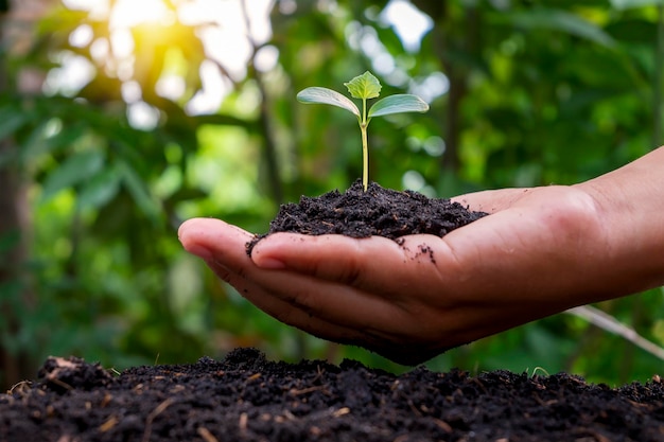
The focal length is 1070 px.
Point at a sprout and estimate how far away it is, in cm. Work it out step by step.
Location: (364, 117)
Edge pixels: (299, 92), (426, 110)
Size in pixels = sqrt((426 - 299)^2 + (110 - 92)^2) = 128 px
True size: about 5.1 cm
Depth = focal length * true size / size in pixels = 1070 * 5.1 / 128 = 42.6 cm
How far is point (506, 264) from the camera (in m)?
0.380
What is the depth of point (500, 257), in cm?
37.9
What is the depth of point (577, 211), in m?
0.389
